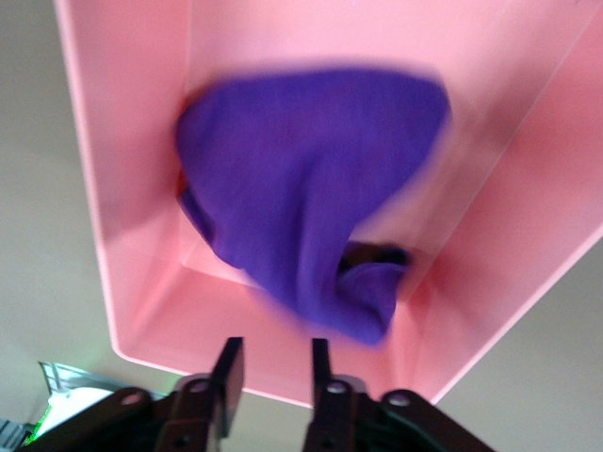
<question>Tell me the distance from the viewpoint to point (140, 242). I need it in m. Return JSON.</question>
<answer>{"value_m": 0.258}</answer>
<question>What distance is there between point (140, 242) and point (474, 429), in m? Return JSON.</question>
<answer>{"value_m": 0.476}</answer>
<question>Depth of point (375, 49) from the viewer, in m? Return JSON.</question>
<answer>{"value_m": 0.219}</answer>
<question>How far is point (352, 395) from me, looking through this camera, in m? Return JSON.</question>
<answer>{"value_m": 0.114}</answer>
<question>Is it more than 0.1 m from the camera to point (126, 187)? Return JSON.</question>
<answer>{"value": true}</answer>
